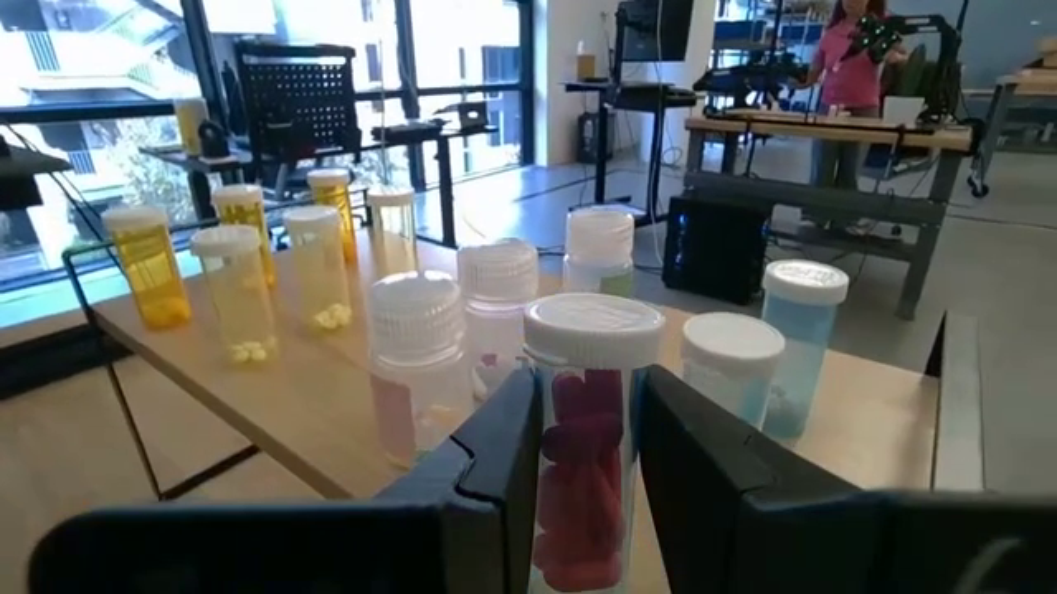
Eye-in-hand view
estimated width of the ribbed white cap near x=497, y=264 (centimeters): 3.0
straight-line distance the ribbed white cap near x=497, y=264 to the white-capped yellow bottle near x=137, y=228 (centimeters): 18.7
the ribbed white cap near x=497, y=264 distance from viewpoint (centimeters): 20.2
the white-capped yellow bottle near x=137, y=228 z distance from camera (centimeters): 25.5
